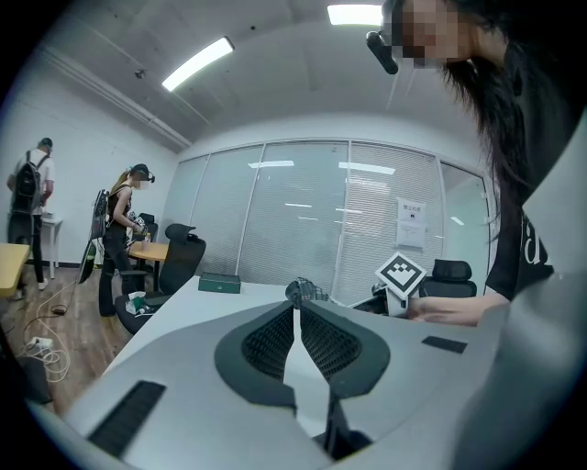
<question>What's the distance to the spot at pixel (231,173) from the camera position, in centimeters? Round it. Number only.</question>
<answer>171</answer>
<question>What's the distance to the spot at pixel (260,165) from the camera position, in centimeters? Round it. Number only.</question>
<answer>160</answer>
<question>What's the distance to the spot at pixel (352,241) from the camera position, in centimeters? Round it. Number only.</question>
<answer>123</answer>
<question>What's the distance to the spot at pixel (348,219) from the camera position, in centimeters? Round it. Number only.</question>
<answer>126</answer>
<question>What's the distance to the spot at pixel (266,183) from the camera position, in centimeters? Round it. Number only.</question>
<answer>154</answer>
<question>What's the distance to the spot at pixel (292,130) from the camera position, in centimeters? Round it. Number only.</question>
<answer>156</answer>
